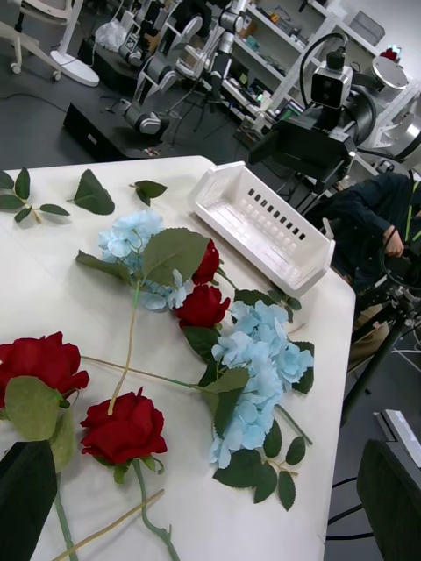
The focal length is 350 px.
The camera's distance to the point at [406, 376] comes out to 2.7 meters.
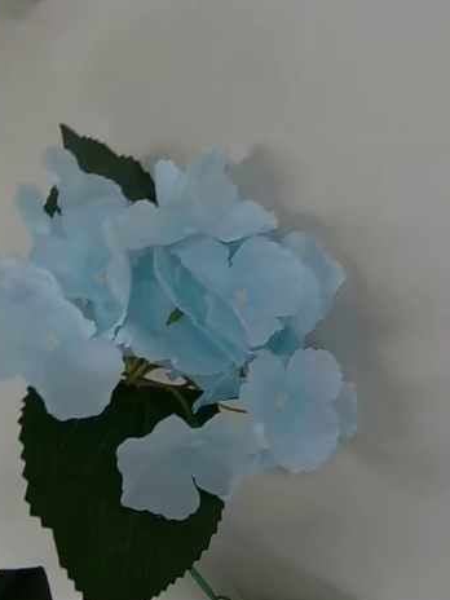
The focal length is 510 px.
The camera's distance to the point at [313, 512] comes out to 0.3 meters.
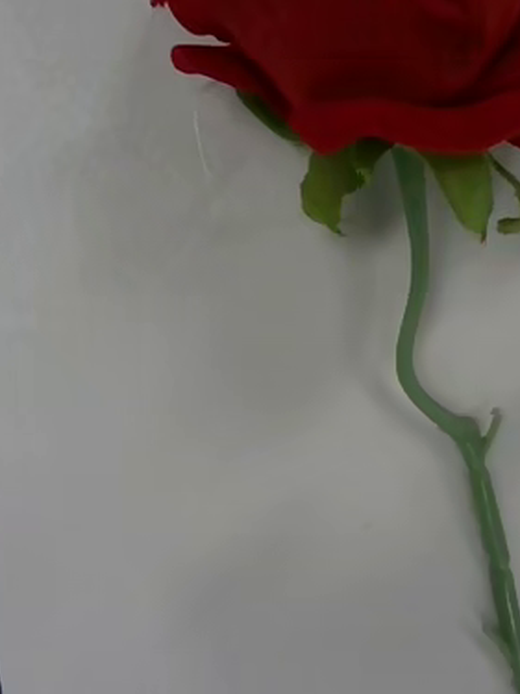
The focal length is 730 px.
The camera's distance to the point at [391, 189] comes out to 0.2 meters.
